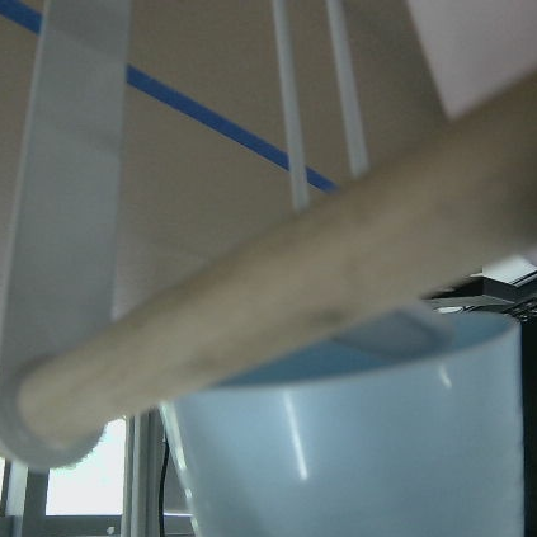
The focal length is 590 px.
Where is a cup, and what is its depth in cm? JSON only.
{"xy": [352, 479], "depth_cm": 9.9}
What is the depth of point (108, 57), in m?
0.135
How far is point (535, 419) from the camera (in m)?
0.469
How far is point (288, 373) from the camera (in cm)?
13.9
